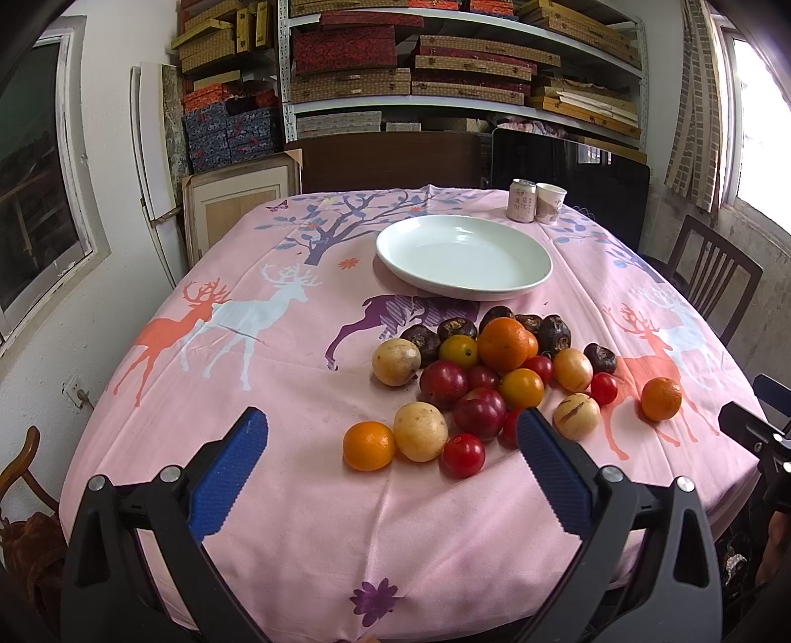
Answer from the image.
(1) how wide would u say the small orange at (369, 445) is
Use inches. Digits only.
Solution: 1.4
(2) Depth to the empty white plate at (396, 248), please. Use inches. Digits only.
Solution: 17.7
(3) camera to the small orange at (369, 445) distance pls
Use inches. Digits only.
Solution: 7.4
